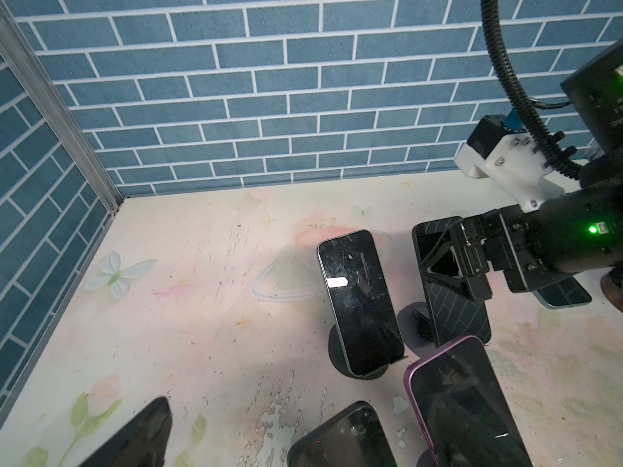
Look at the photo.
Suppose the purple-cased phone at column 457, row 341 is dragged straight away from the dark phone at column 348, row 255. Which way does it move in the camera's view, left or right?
right
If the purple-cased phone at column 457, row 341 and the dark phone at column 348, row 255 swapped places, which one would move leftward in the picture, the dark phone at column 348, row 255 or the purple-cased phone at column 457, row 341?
the purple-cased phone
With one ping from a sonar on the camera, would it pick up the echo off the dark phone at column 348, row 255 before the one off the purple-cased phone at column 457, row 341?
no
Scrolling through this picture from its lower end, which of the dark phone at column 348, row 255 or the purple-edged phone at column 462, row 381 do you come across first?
the purple-edged phone
